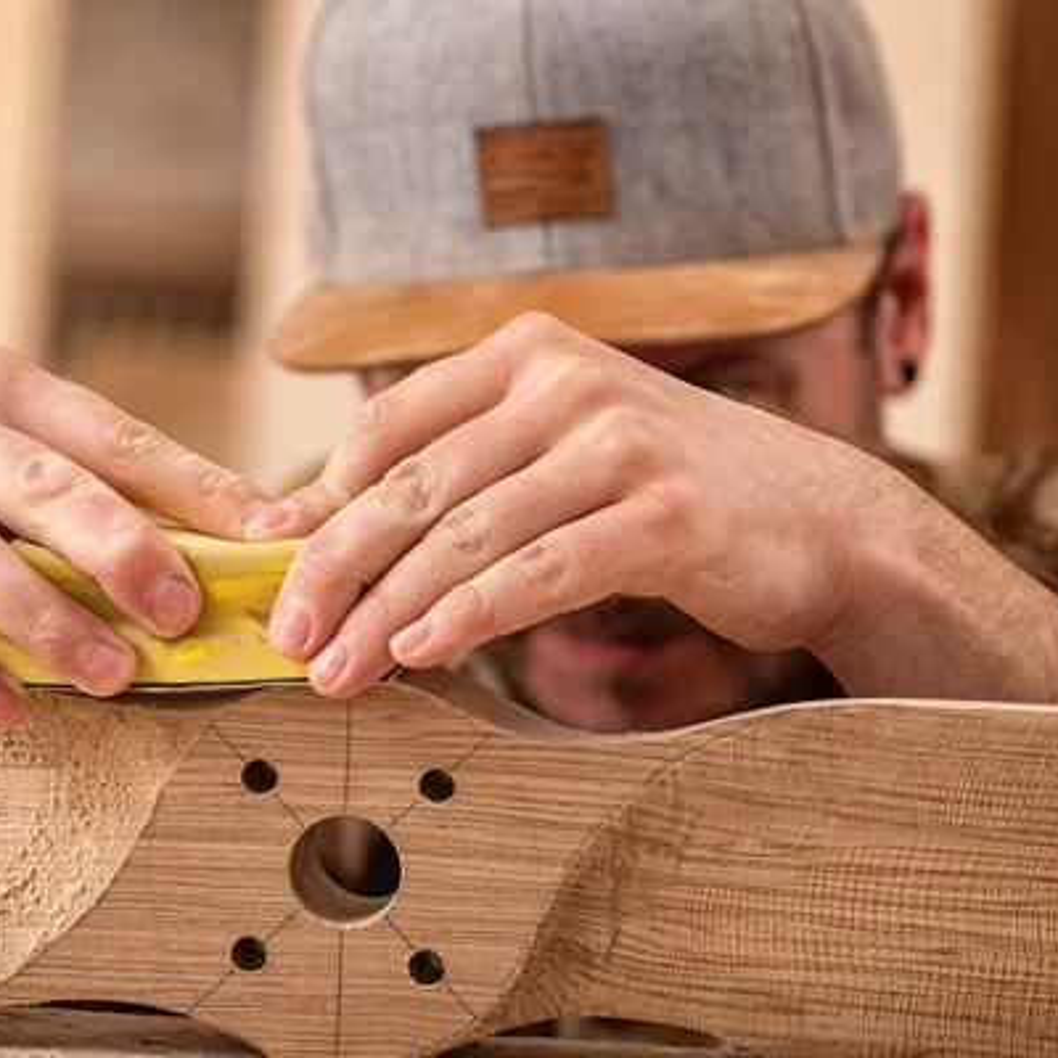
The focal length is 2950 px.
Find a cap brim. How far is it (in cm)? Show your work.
Location: (575, 305)
Opposite edges: (273, 337), (871, 279)
Span in pixels = √((871 − 273)² + (337 − 279)²) = 601 px
Actual span ≈ 17.5 cm
Depth = focal length × actual span / span in pixels = 2950 × 17.5 / 601 = 85.9 cm
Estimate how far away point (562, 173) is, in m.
0.856
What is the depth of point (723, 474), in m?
0.670
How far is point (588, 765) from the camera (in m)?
0.642
